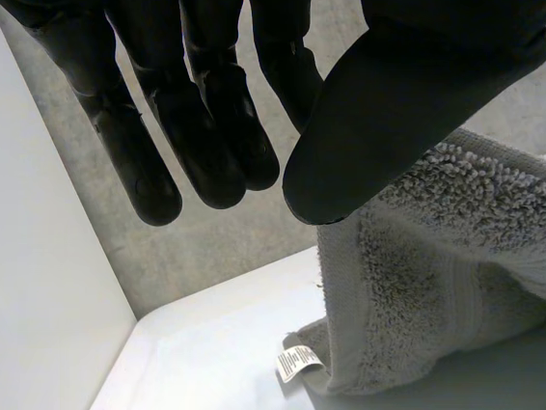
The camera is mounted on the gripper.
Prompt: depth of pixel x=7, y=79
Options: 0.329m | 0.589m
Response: 0.589m

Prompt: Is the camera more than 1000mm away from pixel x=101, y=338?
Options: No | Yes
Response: No

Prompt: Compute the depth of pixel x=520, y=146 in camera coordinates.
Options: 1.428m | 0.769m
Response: 0.769m

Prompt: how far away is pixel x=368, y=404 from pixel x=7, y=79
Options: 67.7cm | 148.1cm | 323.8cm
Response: 67.7cm

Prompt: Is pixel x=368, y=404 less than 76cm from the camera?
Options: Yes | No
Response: Yes

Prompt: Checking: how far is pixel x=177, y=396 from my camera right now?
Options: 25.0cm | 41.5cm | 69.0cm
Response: 41.5cm

